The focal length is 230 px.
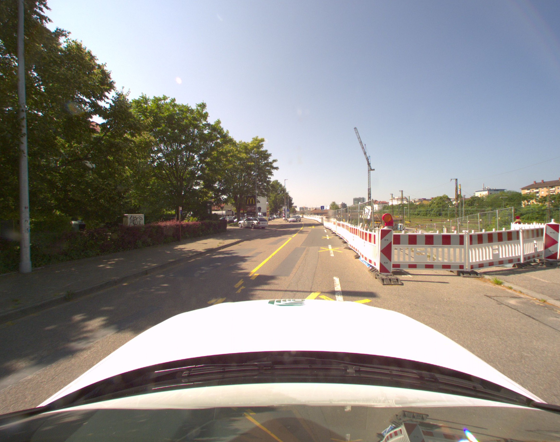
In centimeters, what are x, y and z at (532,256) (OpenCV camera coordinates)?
(745, 104, 658)

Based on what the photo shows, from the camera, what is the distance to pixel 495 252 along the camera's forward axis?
831 centimetres

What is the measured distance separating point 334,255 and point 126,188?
844 cm

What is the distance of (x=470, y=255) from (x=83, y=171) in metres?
15.4

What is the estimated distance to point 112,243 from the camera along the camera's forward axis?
9.16 m

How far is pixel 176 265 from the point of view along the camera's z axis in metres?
7.84

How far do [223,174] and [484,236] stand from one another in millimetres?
24105

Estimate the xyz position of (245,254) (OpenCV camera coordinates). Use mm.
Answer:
(-1412, 1354, 9476)

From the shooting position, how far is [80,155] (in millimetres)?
8785

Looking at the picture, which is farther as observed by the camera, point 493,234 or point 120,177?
point 120,177

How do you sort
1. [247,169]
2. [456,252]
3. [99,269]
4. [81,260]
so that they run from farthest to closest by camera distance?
[247,169]
[456,252]
[81,260]
[99,269]

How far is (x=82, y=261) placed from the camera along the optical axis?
304 inches

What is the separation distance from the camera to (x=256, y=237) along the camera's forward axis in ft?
57.3

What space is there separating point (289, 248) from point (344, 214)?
253 inches

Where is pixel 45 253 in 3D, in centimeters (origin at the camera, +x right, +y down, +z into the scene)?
(-695, 94, 687)

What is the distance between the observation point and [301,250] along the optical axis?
32.0 ft

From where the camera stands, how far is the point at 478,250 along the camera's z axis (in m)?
8.91

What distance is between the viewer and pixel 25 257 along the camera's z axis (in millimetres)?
6504

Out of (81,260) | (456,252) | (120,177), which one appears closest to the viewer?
(81,260)

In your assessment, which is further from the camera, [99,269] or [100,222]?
[100,222]

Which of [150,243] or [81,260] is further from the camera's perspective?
[150,243]

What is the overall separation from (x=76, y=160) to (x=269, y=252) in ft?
27.6

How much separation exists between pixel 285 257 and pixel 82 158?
29.6 feet
